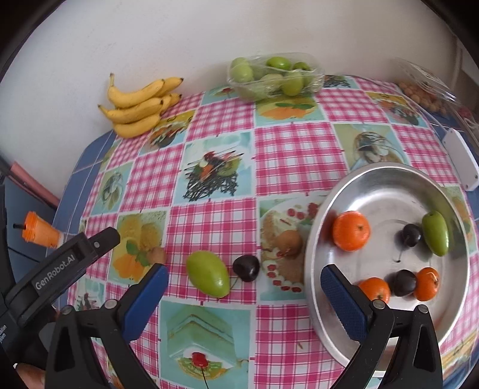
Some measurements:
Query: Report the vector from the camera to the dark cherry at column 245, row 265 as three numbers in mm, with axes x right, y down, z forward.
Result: (2, 53, 174)
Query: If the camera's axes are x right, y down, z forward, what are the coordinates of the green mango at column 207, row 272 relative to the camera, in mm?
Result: (-34, 58, 167)
